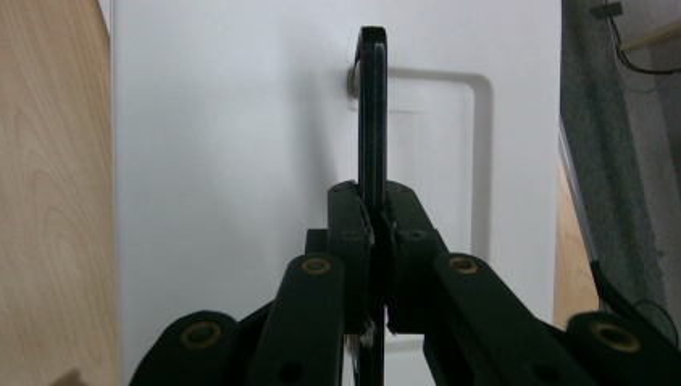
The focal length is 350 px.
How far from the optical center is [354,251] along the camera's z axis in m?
0.077

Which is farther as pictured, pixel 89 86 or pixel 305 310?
pixel 89 86

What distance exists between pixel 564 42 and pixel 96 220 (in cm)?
139.9

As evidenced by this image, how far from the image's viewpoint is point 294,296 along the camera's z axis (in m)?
0.063

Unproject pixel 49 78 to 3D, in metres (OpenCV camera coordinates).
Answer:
(-0.222, -0.087, 0.265)

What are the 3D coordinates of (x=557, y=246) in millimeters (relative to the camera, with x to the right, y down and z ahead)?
(235, 58, 379)

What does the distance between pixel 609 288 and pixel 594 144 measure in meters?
0.490

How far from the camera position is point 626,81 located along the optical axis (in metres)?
1.233

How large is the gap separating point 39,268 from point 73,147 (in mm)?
94

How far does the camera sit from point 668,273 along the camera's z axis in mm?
1271

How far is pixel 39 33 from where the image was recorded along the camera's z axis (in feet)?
0.866

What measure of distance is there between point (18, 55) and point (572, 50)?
1.420 m

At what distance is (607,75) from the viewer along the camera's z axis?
1.211 metres

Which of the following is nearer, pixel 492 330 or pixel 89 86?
pixel 492 330

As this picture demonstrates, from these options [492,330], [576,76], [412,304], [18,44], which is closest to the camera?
[492,330]

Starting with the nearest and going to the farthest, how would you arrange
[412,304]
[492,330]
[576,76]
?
1. [492,330]
2. [412,304]
3. [576,76]

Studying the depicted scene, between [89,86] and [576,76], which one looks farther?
[576,76]

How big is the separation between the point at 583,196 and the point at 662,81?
554 millimetres

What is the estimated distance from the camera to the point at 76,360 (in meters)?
0.266

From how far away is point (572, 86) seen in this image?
3.842 ft

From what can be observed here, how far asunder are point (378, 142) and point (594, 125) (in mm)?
1416

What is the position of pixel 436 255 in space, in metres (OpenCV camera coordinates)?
(0.021, 0.014, 0.076)

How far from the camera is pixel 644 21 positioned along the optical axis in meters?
1.260
